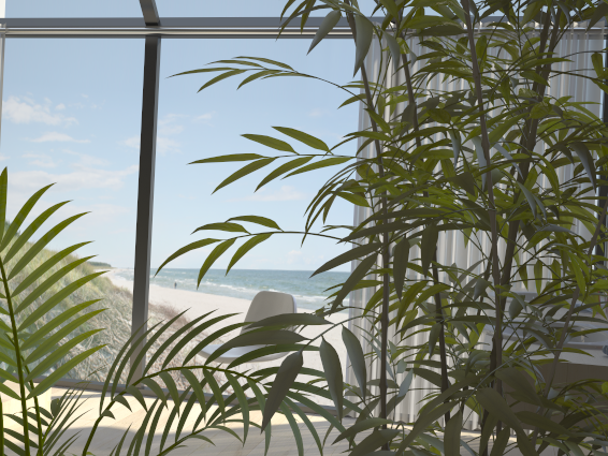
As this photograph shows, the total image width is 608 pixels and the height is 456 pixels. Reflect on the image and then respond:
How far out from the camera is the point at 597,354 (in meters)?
2.56

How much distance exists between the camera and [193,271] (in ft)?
50.9

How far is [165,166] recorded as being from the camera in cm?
1539

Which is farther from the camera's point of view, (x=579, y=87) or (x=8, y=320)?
(x=8, y=320)

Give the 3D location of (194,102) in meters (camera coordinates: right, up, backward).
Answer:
(-1.79, 2.06, -15.44)

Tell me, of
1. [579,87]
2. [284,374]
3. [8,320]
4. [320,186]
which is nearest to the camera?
[284,374]

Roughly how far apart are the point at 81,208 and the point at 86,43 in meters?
2.64

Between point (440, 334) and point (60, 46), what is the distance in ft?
47.0

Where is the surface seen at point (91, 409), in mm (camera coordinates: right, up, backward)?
(-1118, -955, -4967)

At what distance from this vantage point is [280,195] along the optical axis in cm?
1558

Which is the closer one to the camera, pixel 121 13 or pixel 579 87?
pixel 579 87

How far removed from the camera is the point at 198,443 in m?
4.40

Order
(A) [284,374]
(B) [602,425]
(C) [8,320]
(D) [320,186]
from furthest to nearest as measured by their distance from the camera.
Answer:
1. (D) [320,186]
2. (C) [8,320]
3. (B) [602,425]
4. (A) [284,374]

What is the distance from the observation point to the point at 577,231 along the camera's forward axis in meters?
4.80

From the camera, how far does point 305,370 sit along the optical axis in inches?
55.3

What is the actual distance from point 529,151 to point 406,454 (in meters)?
0.46

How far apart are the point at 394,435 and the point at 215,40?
48.3 ft

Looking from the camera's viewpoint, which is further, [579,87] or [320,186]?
[320,186]

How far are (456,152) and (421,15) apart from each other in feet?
0.64

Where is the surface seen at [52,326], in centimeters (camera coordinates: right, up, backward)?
(-37, -15, -139)

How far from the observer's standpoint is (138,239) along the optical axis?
17.7 ft

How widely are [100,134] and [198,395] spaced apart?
1424 cm

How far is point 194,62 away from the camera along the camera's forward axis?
15421 millimetres
